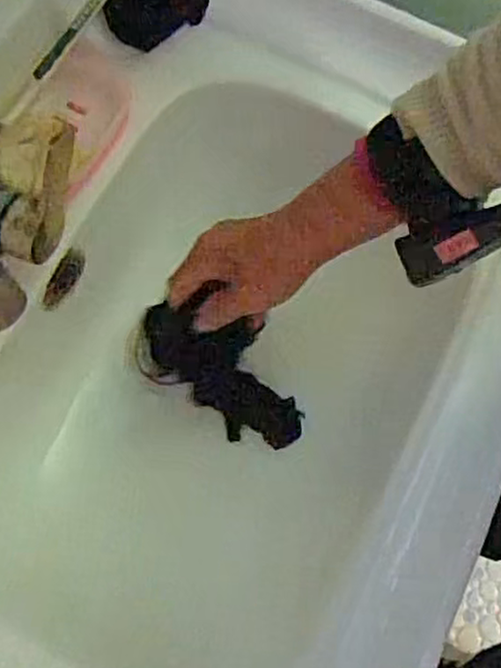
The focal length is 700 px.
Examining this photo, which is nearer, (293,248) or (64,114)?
(293,248)

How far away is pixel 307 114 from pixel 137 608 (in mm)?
391

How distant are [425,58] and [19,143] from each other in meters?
0.319

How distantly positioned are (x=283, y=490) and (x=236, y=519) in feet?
0.144

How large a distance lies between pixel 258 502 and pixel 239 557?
0.045 m

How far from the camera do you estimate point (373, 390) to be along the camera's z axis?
603 mm

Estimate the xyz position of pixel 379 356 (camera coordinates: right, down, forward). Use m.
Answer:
(0.114, 0.017, 0.608)

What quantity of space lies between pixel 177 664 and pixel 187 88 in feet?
1.373

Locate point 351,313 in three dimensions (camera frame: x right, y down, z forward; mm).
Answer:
(90, -20, 613)

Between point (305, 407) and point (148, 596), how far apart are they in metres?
0.189

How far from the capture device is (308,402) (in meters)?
0.606

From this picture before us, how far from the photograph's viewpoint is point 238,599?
525 mm

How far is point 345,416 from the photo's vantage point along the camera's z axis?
1.968ft

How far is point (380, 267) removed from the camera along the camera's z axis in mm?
604

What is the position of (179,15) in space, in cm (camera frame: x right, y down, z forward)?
(-6.0, -26.9, 56.0)

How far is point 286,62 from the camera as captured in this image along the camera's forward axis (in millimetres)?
566

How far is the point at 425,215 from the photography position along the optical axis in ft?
1.316

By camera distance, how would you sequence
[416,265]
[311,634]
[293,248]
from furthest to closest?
1. [311,634]
2. [293,248]
3. [416,265]

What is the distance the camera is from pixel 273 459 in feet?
1.944

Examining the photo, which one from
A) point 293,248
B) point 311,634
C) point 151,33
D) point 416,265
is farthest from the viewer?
point 151,33

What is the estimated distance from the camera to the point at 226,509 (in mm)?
570

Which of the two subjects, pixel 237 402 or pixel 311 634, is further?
pixel 237 402

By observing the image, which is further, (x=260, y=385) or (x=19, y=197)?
(x=260, y=385)
